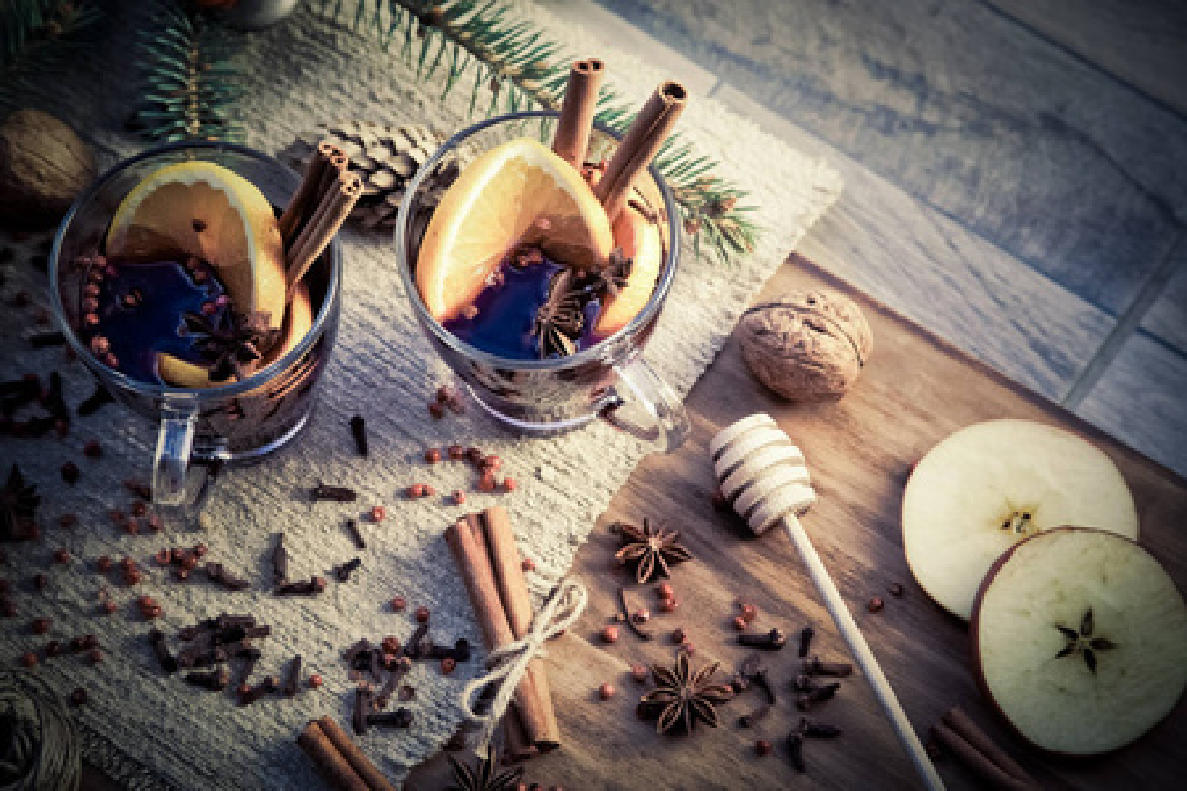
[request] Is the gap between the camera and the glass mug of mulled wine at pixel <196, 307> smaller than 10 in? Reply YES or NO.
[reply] NO
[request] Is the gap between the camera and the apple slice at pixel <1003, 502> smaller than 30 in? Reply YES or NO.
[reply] YES
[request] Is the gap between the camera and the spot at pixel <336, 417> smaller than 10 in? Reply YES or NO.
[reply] NO
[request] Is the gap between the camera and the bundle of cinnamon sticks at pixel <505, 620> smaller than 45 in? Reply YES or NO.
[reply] YES
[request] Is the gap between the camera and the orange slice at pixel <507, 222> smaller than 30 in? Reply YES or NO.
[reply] YES
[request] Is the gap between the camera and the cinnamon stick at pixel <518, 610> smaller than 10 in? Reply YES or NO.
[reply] NO
